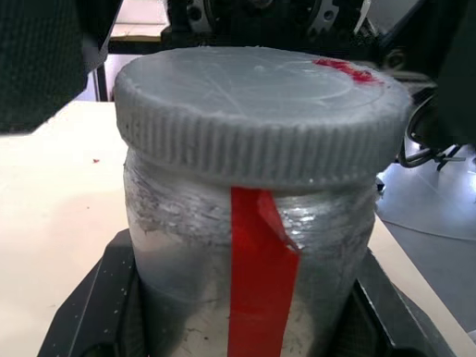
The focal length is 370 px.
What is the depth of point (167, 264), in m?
0.060
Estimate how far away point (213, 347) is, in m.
0.064
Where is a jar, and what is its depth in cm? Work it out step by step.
Position in the image: (249, 294)
Edges: (132, 240), (367, 240)
Apparent span = 367 - 132 = 235 px
True span: about 4.0 cm
Depth = focal length * true span / apparent span = 370 * 4.0 / 235 = 6.3 cm
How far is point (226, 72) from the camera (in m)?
0.066
